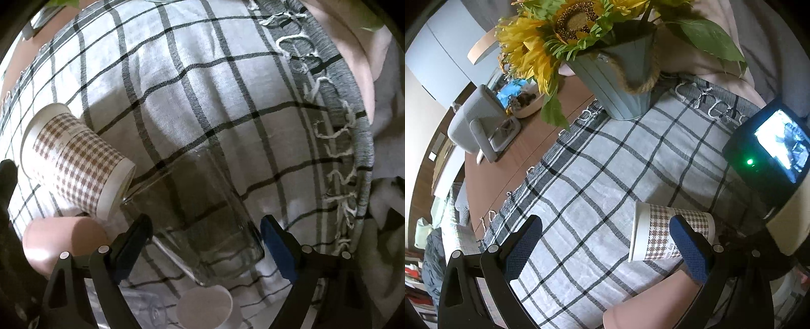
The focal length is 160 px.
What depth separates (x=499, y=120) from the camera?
12.84 inches

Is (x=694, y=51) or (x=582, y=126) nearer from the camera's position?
(x=694, y=51)

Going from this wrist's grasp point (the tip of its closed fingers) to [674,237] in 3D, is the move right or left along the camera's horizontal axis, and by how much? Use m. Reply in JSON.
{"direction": "right", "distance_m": 0.049}

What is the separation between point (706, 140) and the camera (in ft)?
0.732

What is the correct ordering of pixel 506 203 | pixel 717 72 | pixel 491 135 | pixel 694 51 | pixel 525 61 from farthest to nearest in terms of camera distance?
1. pixel 491 135
2. pixel 506 203
3. pixel 717 72
4. pixel 694 51
5. pixel 525 61

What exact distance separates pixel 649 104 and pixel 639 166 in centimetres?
14.1

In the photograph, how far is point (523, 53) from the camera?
0.124 m

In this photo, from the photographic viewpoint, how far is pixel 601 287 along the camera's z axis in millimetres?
178

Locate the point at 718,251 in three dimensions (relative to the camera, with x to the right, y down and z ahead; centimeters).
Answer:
(6.1, 4.3, 5.8)

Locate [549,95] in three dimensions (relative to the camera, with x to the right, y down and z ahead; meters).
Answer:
(-0.063, -0.085, 0.152)

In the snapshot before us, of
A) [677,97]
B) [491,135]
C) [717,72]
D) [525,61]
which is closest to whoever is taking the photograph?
[525,61]

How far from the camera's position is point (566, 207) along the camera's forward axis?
0.805 feet

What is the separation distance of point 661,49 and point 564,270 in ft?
1.325

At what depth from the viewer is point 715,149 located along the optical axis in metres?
0.212

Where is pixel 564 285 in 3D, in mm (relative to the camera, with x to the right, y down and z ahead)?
(-64, 180, 191)

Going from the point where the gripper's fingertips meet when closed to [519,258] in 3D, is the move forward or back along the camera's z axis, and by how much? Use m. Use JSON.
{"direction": "back", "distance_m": 0.061}

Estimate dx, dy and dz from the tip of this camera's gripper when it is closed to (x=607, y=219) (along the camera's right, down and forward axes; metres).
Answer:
(0.003, 0.035, 0.090)

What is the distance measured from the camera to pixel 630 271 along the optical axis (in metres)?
0.178

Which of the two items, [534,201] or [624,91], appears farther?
[534,201]

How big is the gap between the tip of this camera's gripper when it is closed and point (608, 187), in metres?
0.112

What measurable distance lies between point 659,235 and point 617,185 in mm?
116

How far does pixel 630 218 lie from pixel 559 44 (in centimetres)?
22.2

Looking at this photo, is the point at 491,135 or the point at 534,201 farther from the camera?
the point at 491,135

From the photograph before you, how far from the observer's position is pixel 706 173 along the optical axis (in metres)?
0.201

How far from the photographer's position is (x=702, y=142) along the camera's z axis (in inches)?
8.80

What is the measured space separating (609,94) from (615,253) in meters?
0.236

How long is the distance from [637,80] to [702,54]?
0.143 metres
